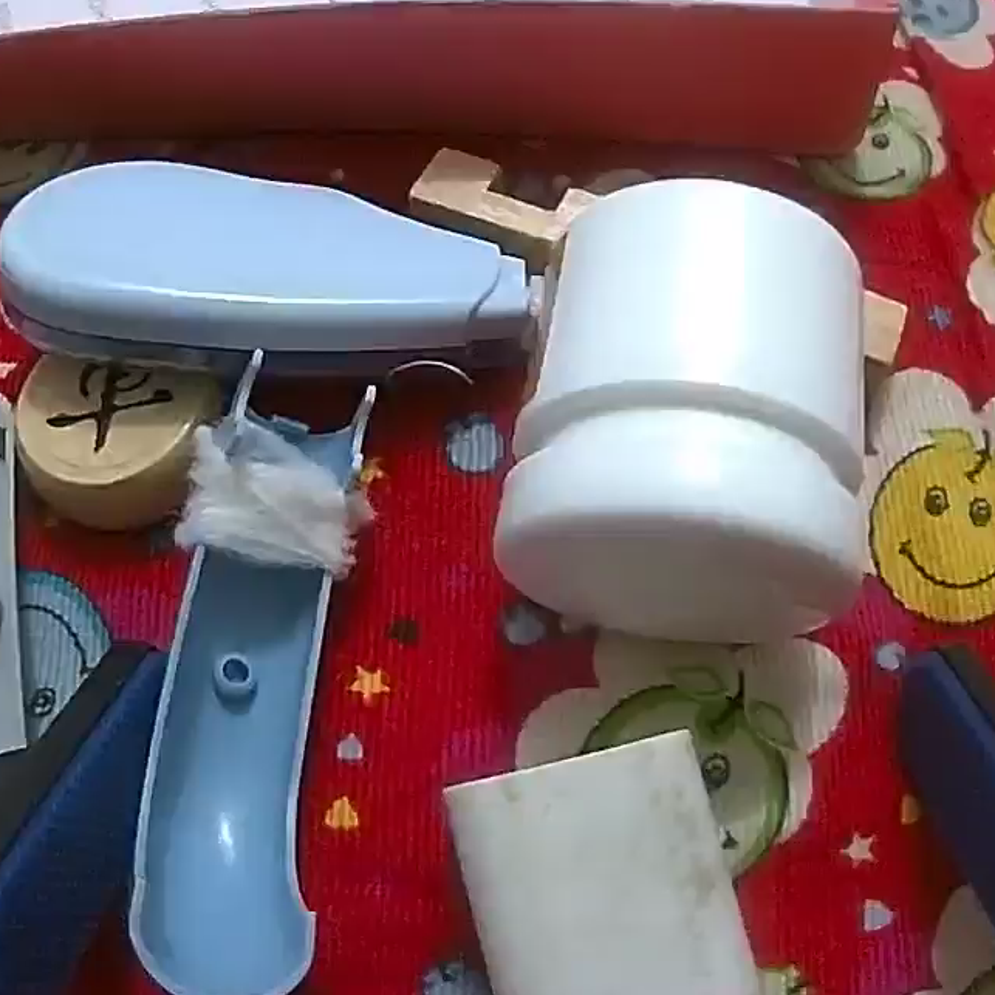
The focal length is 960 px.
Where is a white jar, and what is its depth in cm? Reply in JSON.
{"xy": [687, 444], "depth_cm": 9.1}
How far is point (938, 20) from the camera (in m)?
0.19
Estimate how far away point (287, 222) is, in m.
0.13
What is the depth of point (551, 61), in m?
0.14
